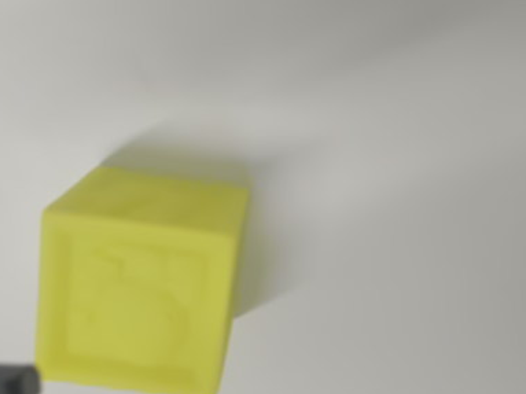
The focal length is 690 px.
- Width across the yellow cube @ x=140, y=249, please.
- 57 millimetres
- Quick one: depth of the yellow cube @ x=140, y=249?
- 202 millimetres
